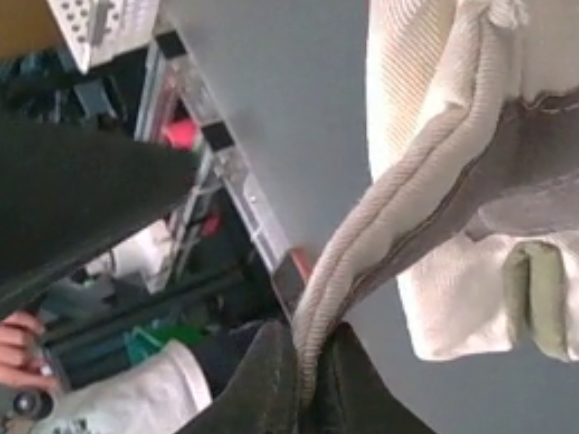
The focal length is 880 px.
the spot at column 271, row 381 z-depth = 10.9 centimetres
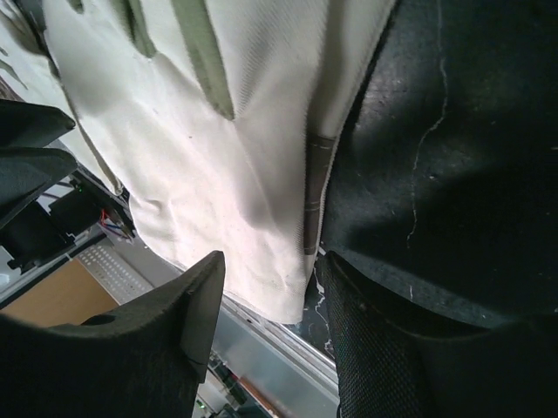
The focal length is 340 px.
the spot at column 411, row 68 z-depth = 8.3 centimetres
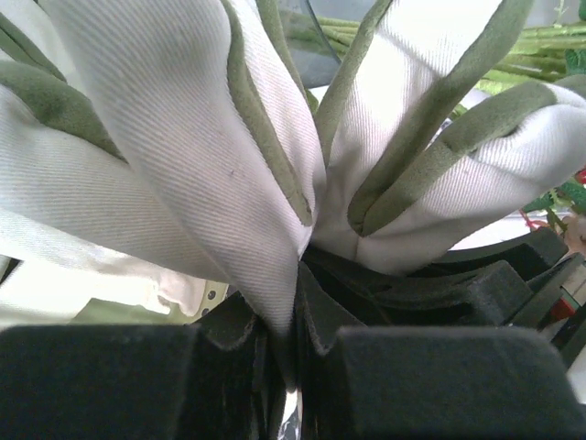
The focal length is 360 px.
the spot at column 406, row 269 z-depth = 13.8 centimetres
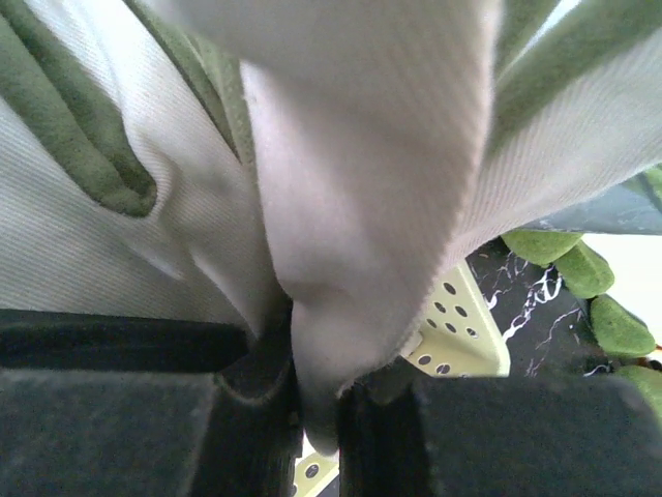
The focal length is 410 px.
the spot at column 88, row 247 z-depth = 7.8 centimetres
